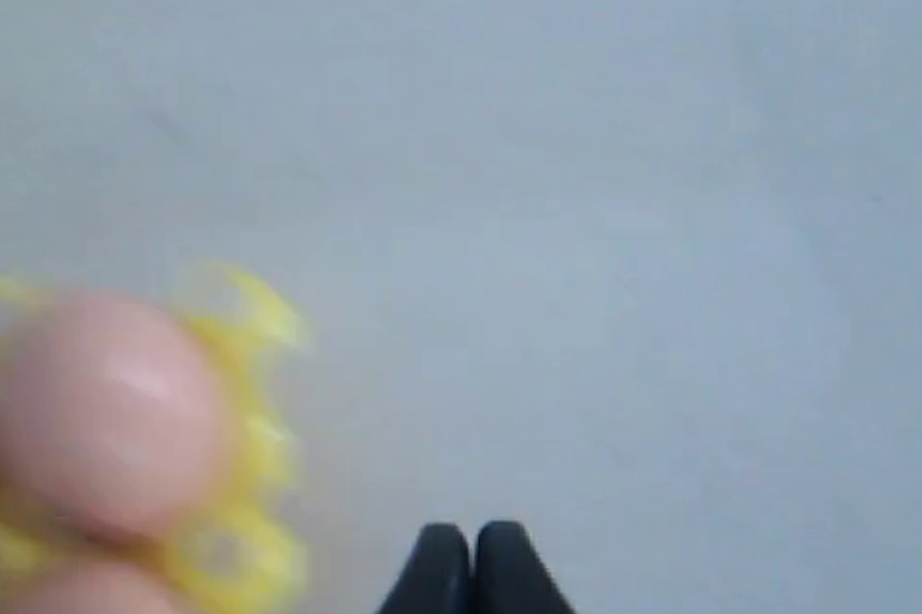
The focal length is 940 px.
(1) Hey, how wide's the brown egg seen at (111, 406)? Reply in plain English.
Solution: The breadth of the brown egg seen at (111, 406) is about 1.7 inches.
